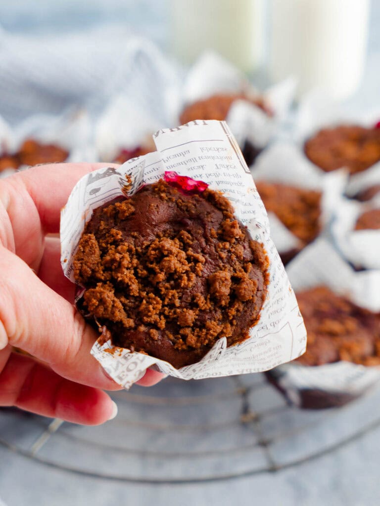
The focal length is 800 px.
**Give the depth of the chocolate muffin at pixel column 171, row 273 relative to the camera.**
27.5 cm.

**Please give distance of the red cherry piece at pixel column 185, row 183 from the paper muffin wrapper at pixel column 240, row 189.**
2.0 cm.

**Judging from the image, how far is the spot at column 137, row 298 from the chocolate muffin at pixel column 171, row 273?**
1.5 cm.

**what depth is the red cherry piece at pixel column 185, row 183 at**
28.8 cm.

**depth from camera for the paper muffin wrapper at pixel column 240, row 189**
28.8 cm.

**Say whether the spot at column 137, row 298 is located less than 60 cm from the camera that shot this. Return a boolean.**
True

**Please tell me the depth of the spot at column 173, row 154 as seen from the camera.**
28.3 cm.

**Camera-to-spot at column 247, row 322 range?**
28.4 cm.

